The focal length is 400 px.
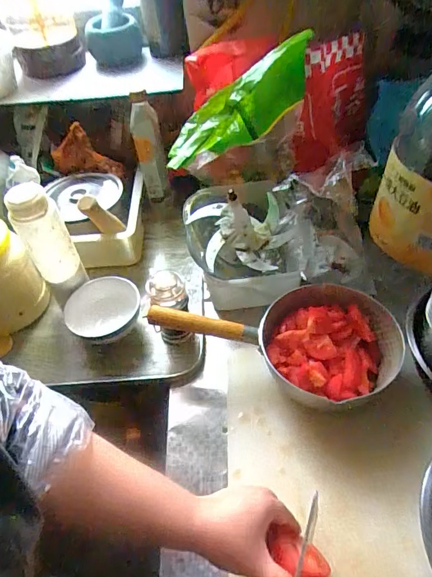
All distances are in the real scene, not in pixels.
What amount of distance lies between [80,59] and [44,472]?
86.7 centimetres

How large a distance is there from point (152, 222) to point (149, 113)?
9.11 inches

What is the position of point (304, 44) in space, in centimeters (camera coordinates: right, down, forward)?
(12.0, -32.9, 54.5)

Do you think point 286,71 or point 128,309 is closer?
point 286,71

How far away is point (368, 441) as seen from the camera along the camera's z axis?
0.514 meters

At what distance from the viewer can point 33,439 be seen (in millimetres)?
320

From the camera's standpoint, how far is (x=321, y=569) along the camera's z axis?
39.4 centimetres

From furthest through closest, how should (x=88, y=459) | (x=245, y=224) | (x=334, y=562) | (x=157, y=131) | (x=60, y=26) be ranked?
(x=60, y=26)
(x=157, y=131)
(x=245, y=224)
(x=334, y=562)
(x=88, y=459)

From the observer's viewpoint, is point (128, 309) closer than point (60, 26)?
Yes

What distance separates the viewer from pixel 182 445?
539 mm

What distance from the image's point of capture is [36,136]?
835 mm

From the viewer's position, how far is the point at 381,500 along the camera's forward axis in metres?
0.470

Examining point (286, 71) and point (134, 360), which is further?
point (134, 360)

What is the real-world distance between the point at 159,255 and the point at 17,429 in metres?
0.501

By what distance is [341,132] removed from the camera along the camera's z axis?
0.757 m

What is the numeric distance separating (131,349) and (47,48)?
65.8 cm

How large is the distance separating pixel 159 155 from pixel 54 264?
34.6 cm

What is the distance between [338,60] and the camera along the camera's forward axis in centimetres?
66.4

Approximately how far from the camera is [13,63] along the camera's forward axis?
0.871 metres

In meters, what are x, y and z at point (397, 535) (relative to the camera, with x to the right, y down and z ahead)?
(0.199, 0.271, 0.441)

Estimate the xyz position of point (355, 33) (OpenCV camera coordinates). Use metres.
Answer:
(0.216, -0.395, 0.623)

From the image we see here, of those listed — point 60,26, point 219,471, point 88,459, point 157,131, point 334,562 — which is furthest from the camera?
point 60,26

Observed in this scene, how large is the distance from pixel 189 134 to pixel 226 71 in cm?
24.6
